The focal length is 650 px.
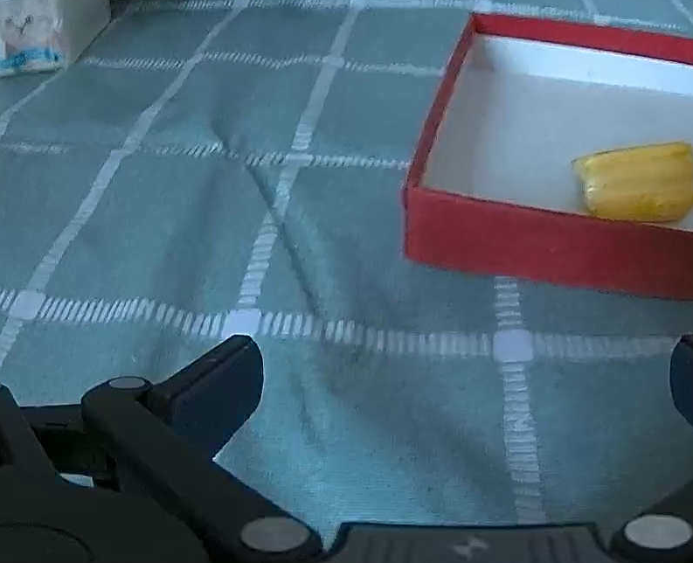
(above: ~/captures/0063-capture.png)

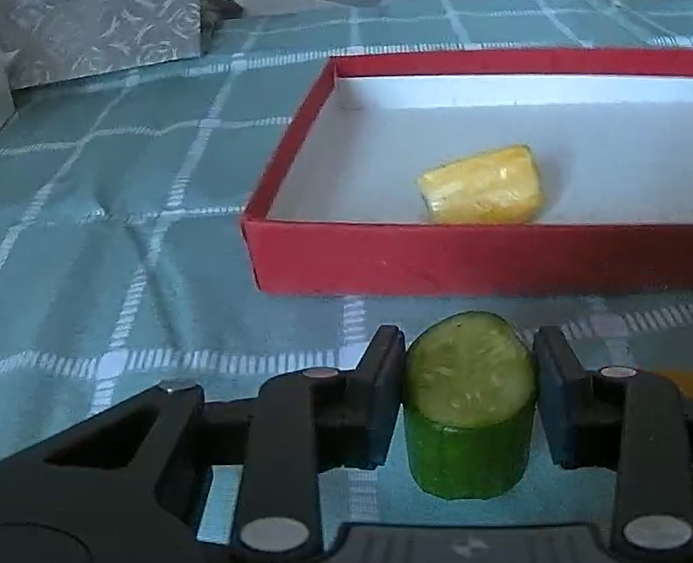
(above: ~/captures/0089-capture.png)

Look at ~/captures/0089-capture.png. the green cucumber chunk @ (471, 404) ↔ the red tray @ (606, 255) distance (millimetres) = 111
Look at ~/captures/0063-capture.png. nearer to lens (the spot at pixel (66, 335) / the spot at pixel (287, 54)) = spot at pixel (66, 335)
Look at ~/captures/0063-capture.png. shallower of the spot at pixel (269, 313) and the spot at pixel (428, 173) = spot at pixel (269, 313)
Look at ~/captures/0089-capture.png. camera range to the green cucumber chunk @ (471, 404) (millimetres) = 133
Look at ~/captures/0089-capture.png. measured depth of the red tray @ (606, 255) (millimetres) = 217
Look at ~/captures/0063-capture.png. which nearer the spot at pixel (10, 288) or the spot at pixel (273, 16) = spot at pixel (10, 288)
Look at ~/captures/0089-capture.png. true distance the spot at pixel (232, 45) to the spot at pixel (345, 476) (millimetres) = 435
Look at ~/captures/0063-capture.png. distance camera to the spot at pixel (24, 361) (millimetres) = 209
